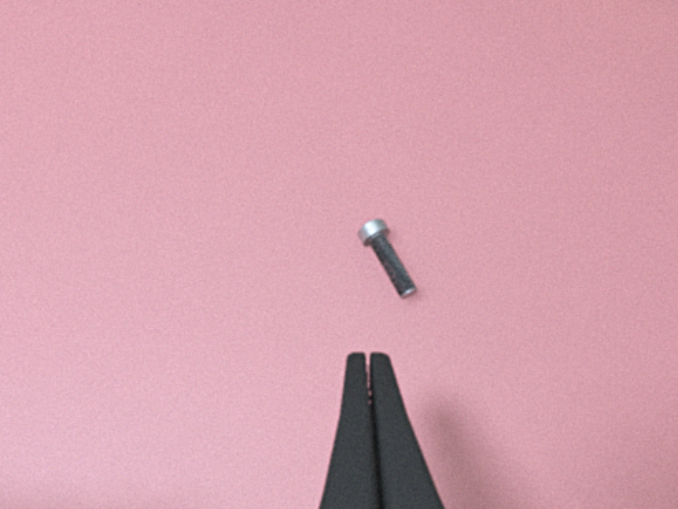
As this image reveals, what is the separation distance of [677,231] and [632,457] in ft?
0.251

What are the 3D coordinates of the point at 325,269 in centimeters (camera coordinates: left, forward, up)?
(0.4, 19.1, -0.5)

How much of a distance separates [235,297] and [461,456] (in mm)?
77

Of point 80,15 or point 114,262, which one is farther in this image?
point 80,15

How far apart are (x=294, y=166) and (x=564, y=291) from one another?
3.65 inches

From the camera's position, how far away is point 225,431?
16.8 cm

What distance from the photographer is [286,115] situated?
0.704 feet

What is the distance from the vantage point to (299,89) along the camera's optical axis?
220 millimetres

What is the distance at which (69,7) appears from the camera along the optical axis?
0.228 meters

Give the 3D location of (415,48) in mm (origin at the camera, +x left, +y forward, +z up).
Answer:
(-27, 232, 74)

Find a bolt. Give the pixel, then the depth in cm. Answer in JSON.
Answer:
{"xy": [387, 255], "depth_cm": 18.7}

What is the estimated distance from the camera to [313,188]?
0.203 meters

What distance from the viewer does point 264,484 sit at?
16.3 centimetres

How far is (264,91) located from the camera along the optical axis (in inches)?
8.60

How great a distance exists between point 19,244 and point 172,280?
47 mm

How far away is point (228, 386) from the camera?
17.4cm
